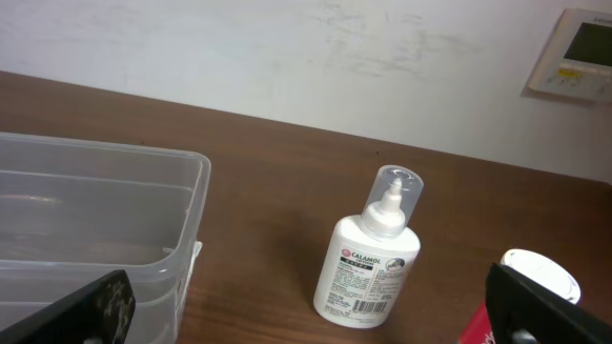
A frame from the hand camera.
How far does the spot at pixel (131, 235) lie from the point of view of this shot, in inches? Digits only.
12.7
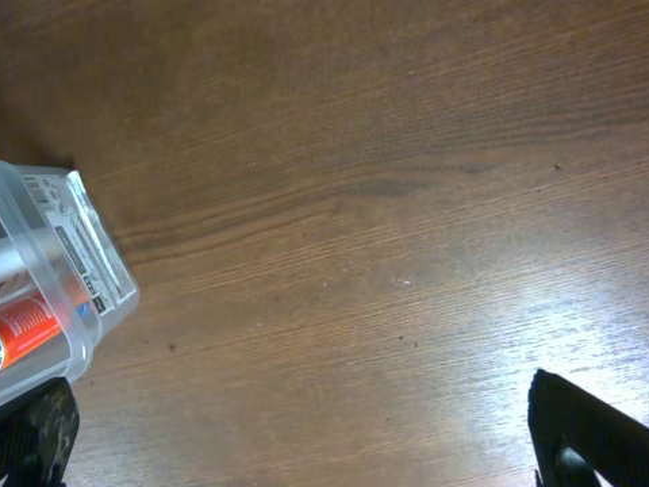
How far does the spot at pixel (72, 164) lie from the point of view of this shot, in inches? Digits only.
11.6
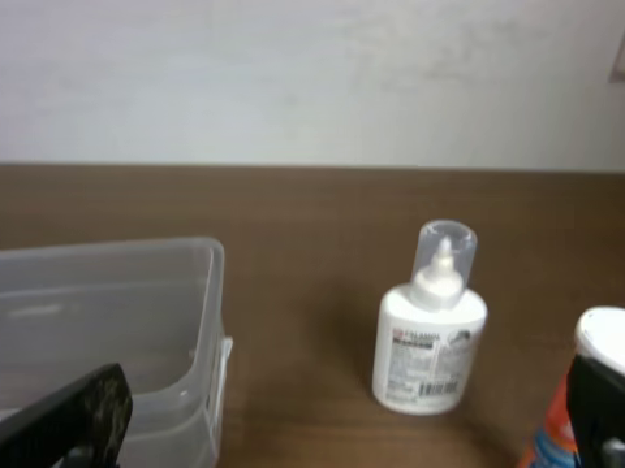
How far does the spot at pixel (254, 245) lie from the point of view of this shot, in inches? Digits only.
18.5
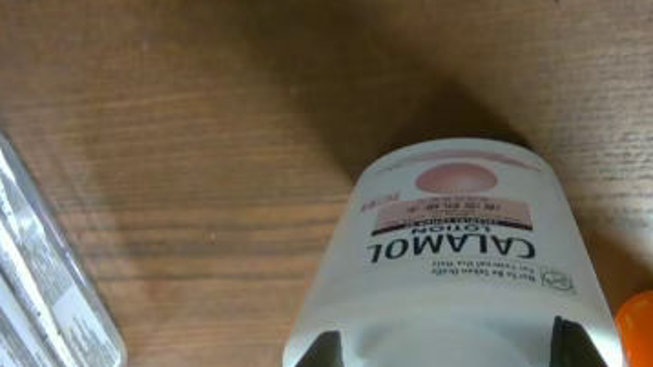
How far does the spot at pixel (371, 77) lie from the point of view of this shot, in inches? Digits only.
7.2
